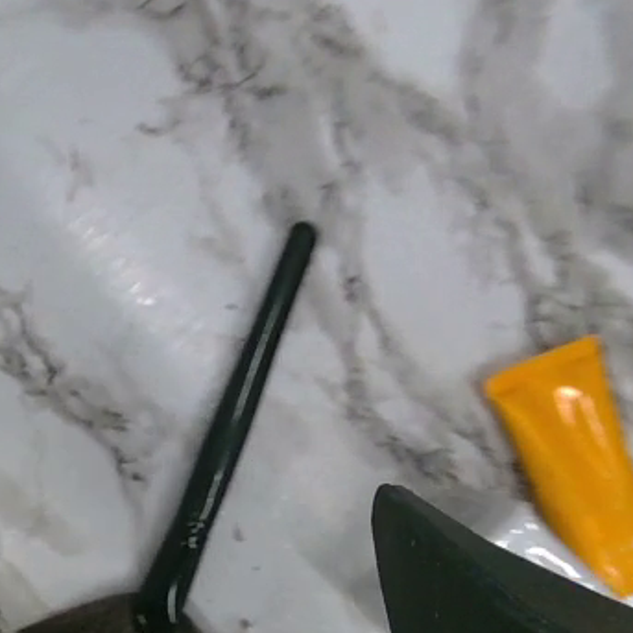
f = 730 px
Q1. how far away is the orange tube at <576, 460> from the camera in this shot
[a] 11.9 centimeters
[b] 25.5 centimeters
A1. [b] 25.5 centimeters

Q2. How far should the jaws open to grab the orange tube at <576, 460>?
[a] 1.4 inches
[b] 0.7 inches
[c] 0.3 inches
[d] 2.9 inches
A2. [a] 1.4 inches

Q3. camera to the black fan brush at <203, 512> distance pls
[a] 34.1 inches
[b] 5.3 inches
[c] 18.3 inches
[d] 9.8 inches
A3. [d] 9.8 inches

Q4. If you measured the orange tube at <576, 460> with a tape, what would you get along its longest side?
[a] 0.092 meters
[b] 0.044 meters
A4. [a] 0.092 meters

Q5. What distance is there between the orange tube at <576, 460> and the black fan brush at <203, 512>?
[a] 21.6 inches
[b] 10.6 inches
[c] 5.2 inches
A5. [c] 5.2 inches

